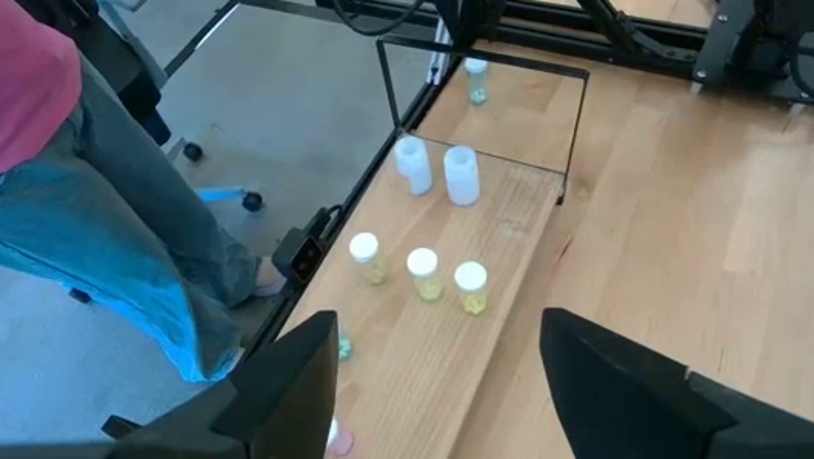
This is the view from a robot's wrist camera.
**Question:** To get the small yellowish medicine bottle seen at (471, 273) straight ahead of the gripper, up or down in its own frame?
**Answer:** down

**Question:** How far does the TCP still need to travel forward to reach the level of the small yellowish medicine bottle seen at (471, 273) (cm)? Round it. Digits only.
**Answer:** 29

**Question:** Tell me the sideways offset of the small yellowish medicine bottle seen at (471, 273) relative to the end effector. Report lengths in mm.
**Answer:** right: 50

